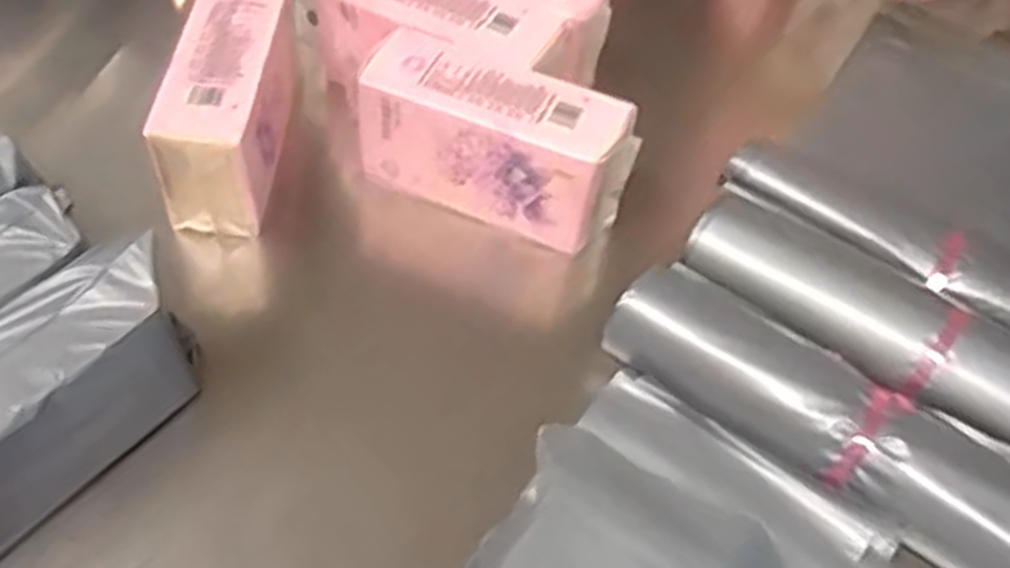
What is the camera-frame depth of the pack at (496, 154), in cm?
84.3
